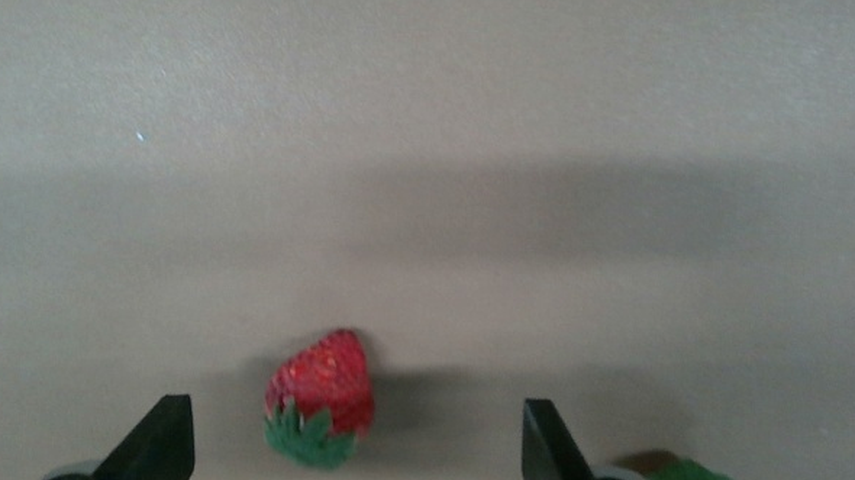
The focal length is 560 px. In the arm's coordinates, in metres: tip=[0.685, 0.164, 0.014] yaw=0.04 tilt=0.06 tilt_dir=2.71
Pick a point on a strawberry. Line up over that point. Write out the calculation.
Strawberry: pixel (319, 399)
Spot straight below the gripper: (363, 410)
Error right in the image ≈ -0.012 m
Error up in the image ≈ 0.006 m
Image right, in the arm's axes = (cos(yaw), sin(yaw)) = (cos(0.04), sin(0.04)) = (0.999, 0.040)
Image up, in the arm's axes = (-sin(yaw), cos(yaw)) = (-0.040, 0.999)
Move = error right × image right + error up × image up = -0.012 × (0.999, 0.040) + 0.006 × (-0.040, 0.999) = (-0.012, 0.006) m
Goal = tip + move = (0.685, 0.164) + (-0.012, 0.006) = (0.673, 0.170) m
Distance to move = √((-0.012)² + 0.006²) = 0.013 m
Lined up before the move (within 0.02 m)? 0.013 < 0.02, so yes
